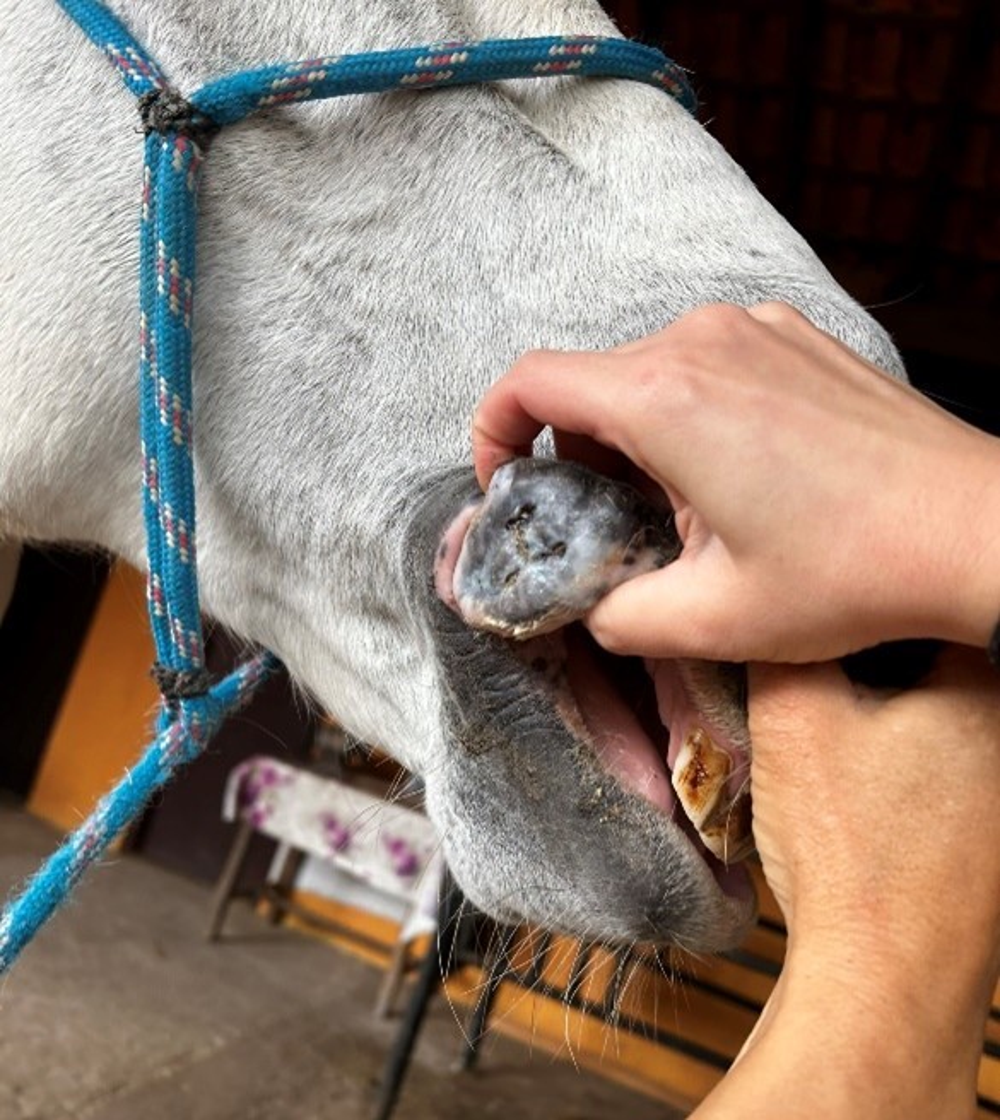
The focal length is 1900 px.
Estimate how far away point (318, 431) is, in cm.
130.5
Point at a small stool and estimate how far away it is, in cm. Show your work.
Position in the image: (335, 842)
Edges: (226, 790), (435, 907)
Size in pixels = √((435 − 226)² + (907 − 790)²) = 240 px
Real size ≈ 60.0 cm
Depth = focal length × real size ÷ size in pixels = 1900 × 60.0 ÷ 240 = 475.0 cm
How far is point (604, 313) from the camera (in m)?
1.237
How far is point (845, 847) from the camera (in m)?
0.966
